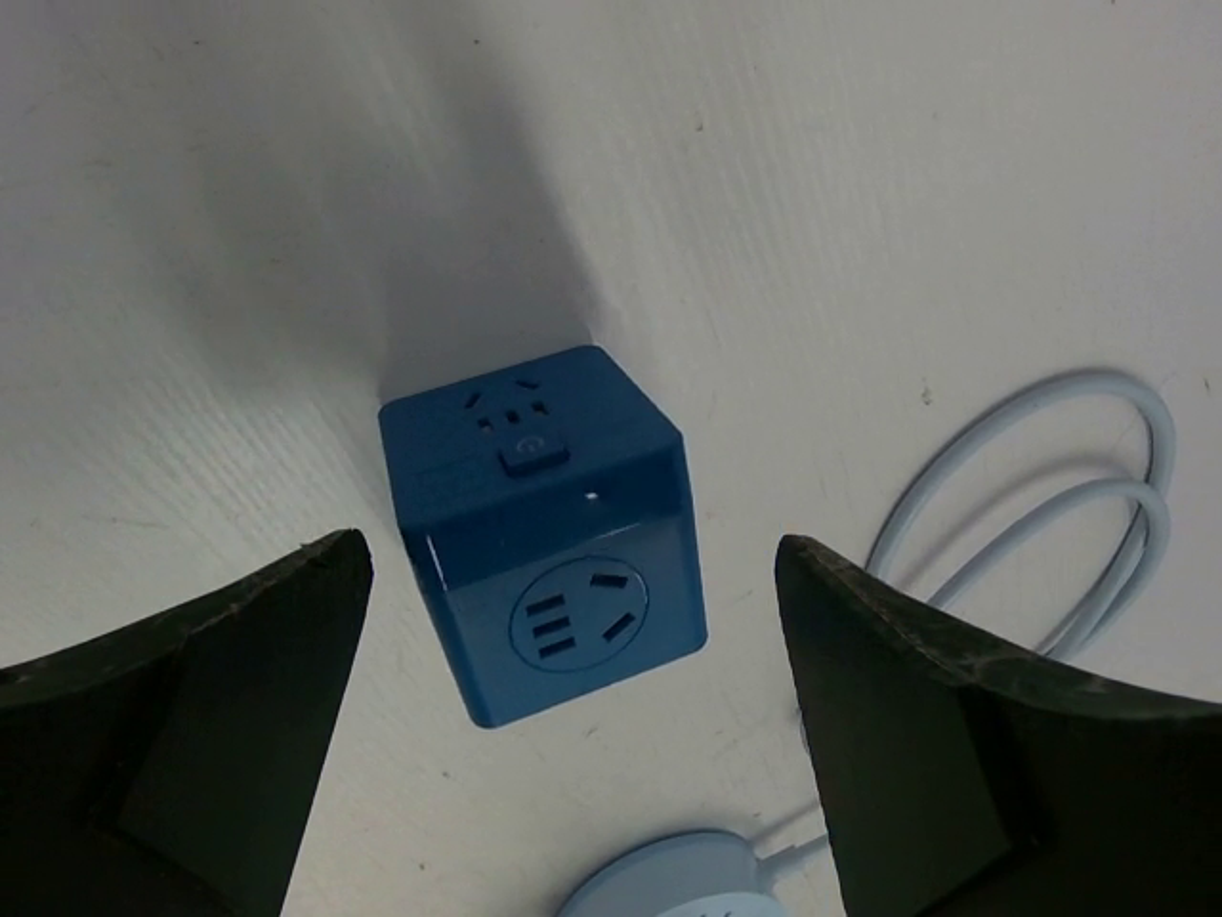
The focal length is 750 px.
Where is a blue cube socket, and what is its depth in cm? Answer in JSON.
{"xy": [541, 488], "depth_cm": 14.7}
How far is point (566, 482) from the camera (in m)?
0.15
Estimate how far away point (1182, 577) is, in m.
0.35
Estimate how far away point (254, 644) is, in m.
0.10
